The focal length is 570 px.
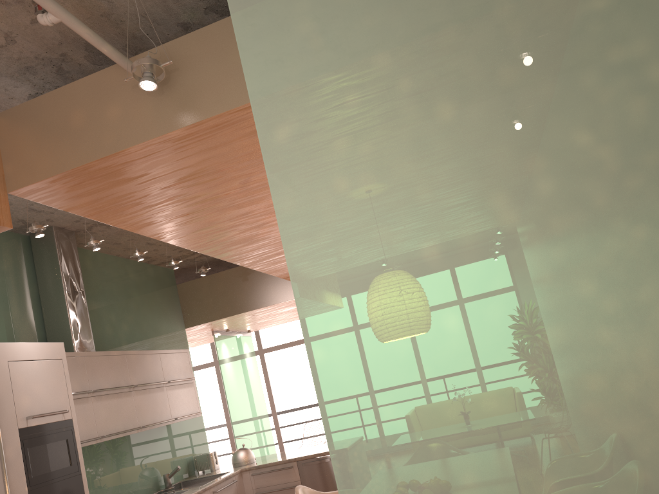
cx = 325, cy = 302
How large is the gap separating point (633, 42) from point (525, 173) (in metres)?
0.29

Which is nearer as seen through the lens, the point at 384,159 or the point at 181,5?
the point at 384,159

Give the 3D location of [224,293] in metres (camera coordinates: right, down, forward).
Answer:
(-1.24, -0.11, 7.00)

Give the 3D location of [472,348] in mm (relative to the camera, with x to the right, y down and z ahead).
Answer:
(267, 84, 1030)

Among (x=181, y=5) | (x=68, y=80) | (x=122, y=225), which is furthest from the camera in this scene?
(x=122, y=225)

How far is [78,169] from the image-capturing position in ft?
8.51

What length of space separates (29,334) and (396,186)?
4.42 m

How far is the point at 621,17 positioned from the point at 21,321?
473 cm

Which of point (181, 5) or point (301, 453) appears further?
point (301, 453)

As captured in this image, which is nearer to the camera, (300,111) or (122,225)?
(300,111)

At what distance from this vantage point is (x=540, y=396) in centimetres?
99

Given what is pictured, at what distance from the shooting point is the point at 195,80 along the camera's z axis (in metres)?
2.43

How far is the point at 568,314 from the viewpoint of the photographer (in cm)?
99

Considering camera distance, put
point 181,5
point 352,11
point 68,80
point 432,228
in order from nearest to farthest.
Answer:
1. point 432,228
2. point 352,11
3. point 181,5
4. point 68,80

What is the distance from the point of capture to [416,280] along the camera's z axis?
107 centimetres

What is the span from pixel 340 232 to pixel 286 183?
0.15 m

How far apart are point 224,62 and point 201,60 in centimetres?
11

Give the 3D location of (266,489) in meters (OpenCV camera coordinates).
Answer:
(-0.61, 1.96, 5.94)

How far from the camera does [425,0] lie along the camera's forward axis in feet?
3.60

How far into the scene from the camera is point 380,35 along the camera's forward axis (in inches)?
44.0

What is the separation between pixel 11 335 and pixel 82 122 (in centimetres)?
257

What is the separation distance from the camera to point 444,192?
3.49ft

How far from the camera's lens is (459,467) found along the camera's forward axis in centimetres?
102
